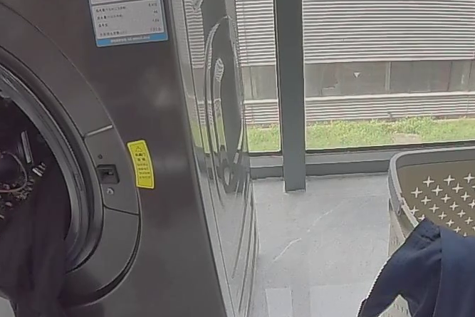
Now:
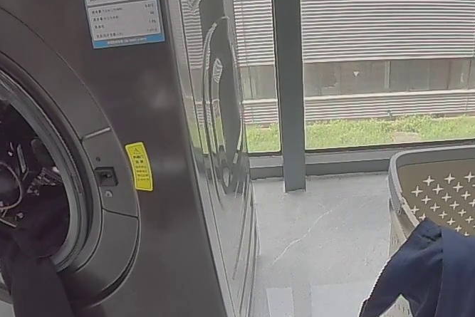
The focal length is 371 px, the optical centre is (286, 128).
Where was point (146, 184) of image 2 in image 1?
[147, 181]
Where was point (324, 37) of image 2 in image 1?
[325, 37]
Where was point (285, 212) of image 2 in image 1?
[285, 212]
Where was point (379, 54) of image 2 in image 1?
[380, 55]
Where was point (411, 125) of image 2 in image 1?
[412, 127]
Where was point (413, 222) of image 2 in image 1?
[412, 223]
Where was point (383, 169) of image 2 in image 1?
[383, 169]
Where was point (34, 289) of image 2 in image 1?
[33, 285]
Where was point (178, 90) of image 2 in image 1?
[180, 89]
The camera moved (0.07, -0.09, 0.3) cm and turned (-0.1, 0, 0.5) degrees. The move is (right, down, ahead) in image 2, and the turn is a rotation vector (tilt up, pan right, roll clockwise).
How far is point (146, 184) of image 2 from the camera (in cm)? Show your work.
Match in image 1: (147, 181)
Lens distortion: too large to triangulate
Estimated depth ≈ 37.0 cm
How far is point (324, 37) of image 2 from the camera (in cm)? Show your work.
Match in image 1: (325, 37)
Lens distortion: small
With the camera's turn undone = (325, 37) rotated by (0.1, 0, -0.5) degrees = (324, 36)
Shift in y = 36 - 37 = -1 px, too small to triangulate
Estimated depth ≈ 109.9 cm
